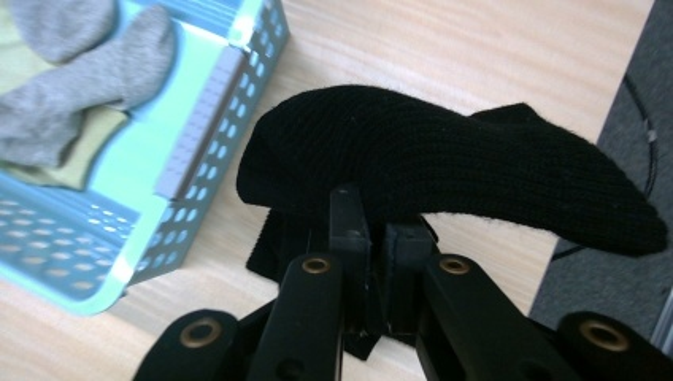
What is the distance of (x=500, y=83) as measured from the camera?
240mm

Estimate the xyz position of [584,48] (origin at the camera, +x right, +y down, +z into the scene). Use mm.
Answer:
(173, -99, 238)

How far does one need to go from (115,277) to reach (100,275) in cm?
4.3

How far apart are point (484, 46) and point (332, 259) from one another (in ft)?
0.760

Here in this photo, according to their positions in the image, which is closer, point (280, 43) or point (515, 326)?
point (515, 326)

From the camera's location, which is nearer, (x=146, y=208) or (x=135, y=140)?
(x=146, y=208)

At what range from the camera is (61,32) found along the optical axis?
25.0 centimetres

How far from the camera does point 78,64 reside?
0.809ft

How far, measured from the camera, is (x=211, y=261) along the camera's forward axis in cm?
24.1

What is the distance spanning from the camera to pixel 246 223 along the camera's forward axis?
242mm

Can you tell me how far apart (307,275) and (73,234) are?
0.231 m

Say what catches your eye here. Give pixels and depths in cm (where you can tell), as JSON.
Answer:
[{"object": "blue perforated basket", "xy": [202, 102], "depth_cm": 16.4}, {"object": "black sock", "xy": [443, 159]}]

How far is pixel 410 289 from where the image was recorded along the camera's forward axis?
0.257 feet

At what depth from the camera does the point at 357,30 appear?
25.1cm

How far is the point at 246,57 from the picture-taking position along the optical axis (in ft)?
0.568

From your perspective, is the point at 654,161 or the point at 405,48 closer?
the point at 405,48

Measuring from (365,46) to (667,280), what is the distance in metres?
1.048

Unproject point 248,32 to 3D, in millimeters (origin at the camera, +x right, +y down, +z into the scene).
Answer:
(-42, -76, 166)
